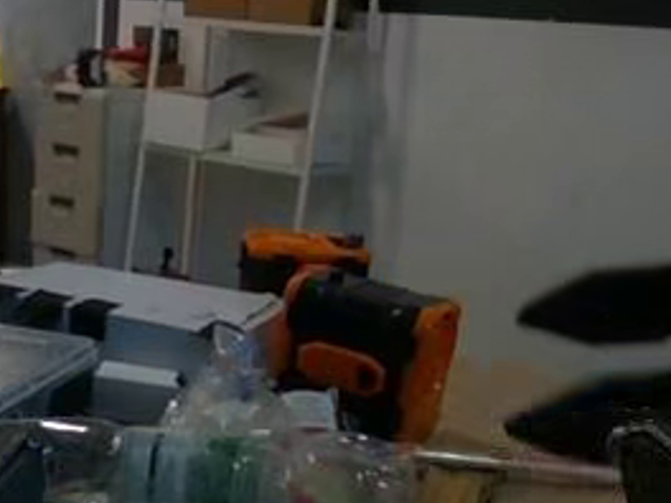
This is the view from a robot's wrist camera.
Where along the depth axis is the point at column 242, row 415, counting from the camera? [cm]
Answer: Approximately 36.6 cm
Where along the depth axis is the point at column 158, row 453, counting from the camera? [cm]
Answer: Approximately 34.8 cm
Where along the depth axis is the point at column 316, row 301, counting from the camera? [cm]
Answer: Approximately 58.6 cm
